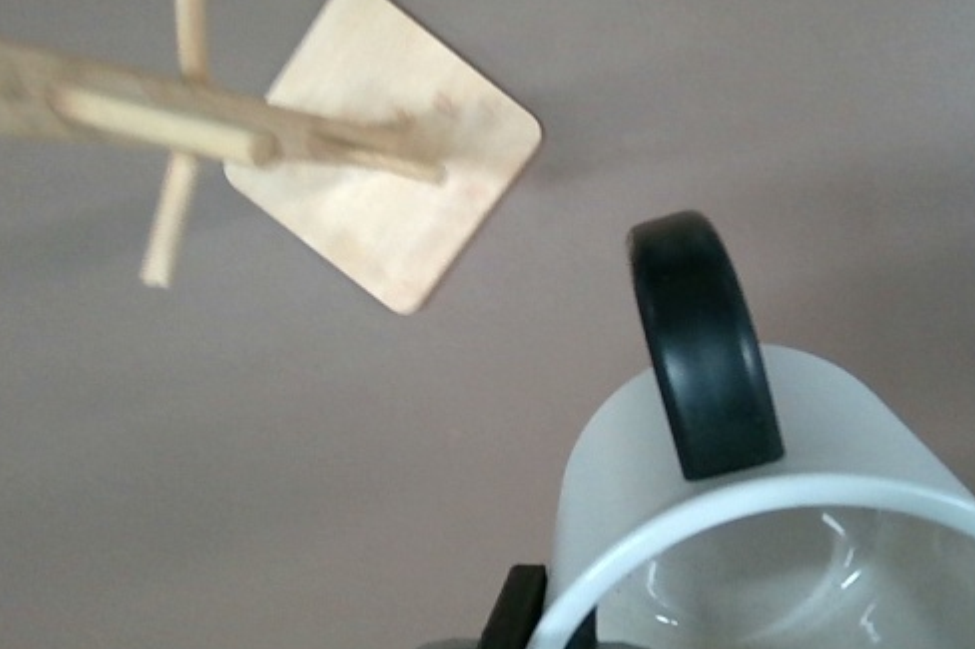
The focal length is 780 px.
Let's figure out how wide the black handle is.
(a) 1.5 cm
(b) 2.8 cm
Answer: a
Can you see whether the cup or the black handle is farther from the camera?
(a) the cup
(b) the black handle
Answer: a
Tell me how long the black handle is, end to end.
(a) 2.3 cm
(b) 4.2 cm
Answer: b
